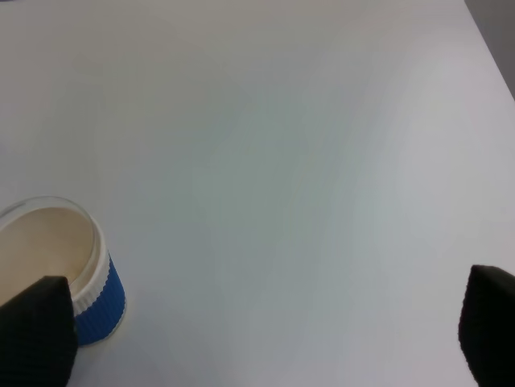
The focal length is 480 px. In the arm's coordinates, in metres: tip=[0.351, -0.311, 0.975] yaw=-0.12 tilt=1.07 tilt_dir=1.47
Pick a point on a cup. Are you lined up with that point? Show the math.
Cup: pixel (51, 237)
Going straight down, the gripper lands: below the image
Error right in the image ≈ -0.134 m
Error up in the image ≈ 0.116 m
Image right, in the arm's axes = (cos(yaw), sin(yaw)) = (cos(-0.12), sin(-0.12)) = (0.993, -0.120)
Image up, in the arm's axes = (-sin(yaw), cos(yaw)) = (0.120, 0.993)
Move = error right · image right + error up · image up = -0.134 · (0.993, -0.120) + 0.116 · (0.120, 0.993) = (-0.119, 0.131) m
Target = tip + move = (0.351, -0.311) + (-0.119, 0.131) = (0.232, -0.180) m
Distance to move = √((-0.119)² + 0.131²) = 0.177 m
Lined up (within 0.02 m)? 0.177 ≥ 0.02, so no
